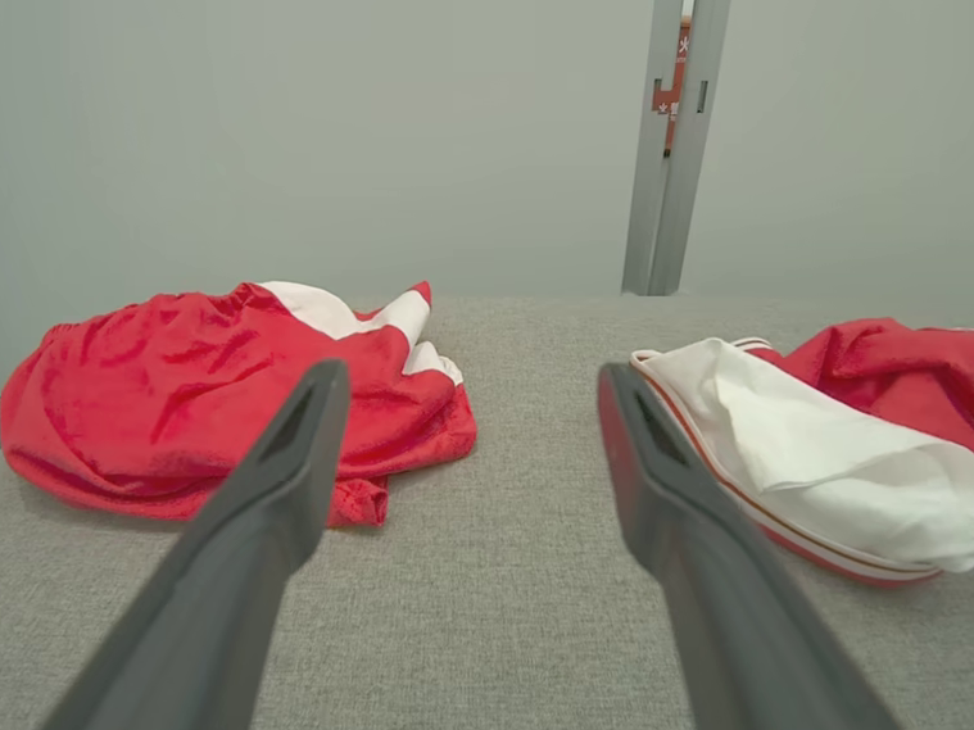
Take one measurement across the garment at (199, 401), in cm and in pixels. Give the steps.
Physical span ≈ 25.9 cm
Opposite edges: (0, 400), (469, 404)
Span in pixels = sqrt((469 - 0)^2 + (404 - 400)^2) = 469 px
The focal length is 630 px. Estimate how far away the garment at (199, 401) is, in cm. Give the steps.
Distance = focal length * physical span / span in pixels = 630 * 25.9 / 469 = 34.8 cm
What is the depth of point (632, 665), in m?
0.22
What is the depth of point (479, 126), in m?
0.72
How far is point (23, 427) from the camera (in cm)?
29.5
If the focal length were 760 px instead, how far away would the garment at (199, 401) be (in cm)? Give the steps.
Distance = focal length * physical span / span in pixels = 760 * 25.9 / 469 = 42.0 cm
